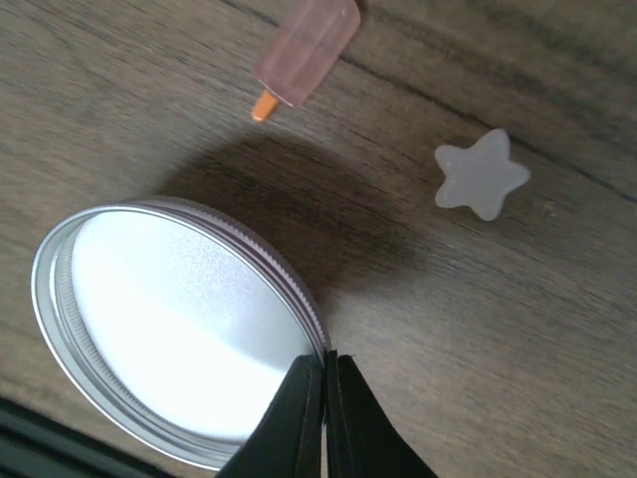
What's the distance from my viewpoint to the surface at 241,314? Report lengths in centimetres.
Estimated at 10.6 centimetres.
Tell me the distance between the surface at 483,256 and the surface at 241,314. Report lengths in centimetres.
Straight line: 6.8 centimetres.
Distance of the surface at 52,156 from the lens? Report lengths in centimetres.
About 11.7 centimetres.
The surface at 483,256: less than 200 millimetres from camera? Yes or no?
yes
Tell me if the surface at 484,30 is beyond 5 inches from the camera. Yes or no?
no
